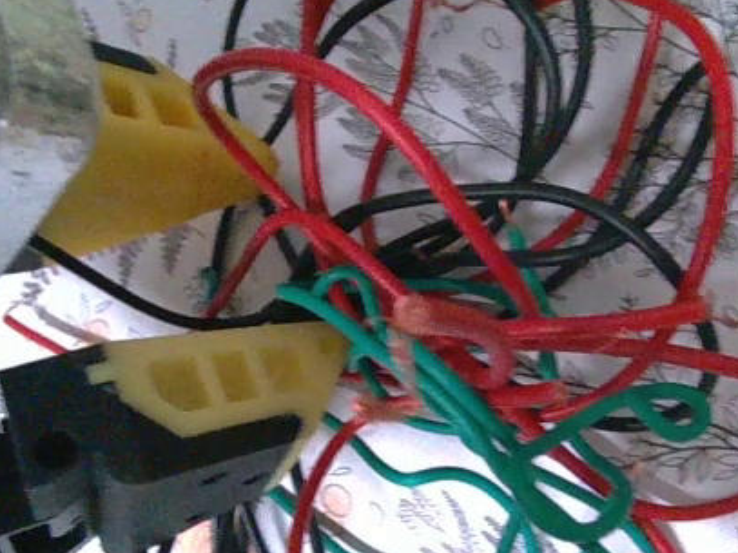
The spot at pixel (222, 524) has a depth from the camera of 18.6 cm.
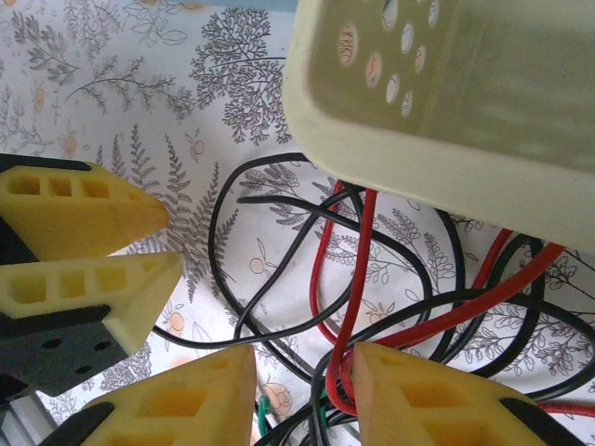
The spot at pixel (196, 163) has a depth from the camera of 19.9 cm.
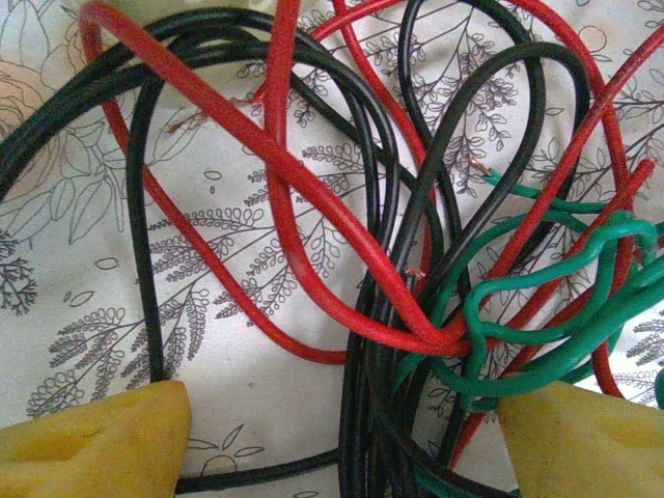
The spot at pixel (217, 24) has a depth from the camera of 8.5 cm.
